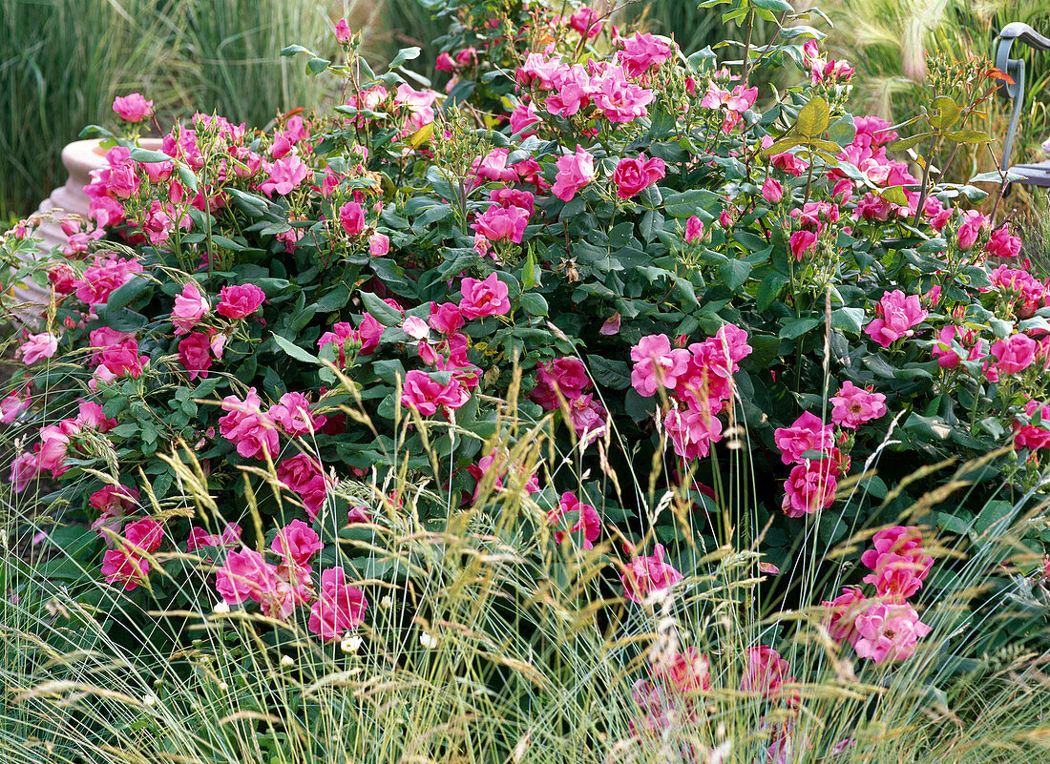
| depth to the pink rose flower at (x=336, y=607) | 1.42 m |
| the flower cluster at (x=890, y=600) depth estimate | 1.41 m |
| pixel (x=800, y=451)/the terracotta planter at (x=64, y=202) farther from lens | The terracotta planter at (x=64, y=202) |
| sensor-to-pixel (x=463, y=396) distance | 1.51 m |
